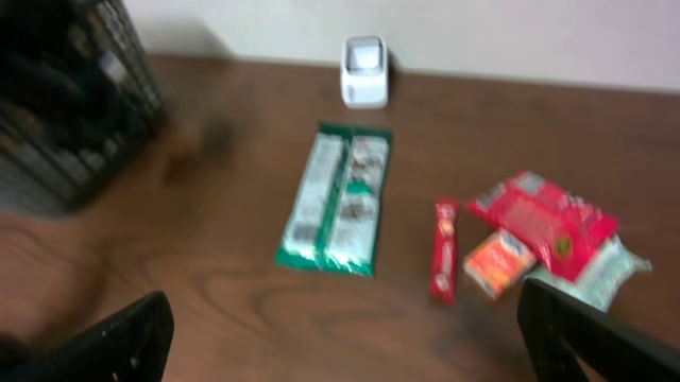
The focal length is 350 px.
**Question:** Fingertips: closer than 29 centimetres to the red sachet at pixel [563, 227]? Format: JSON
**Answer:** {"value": false}

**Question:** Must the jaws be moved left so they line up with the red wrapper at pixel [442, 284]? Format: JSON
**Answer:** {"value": false}

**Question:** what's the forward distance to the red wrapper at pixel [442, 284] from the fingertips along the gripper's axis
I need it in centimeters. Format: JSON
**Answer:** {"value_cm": 27.8}

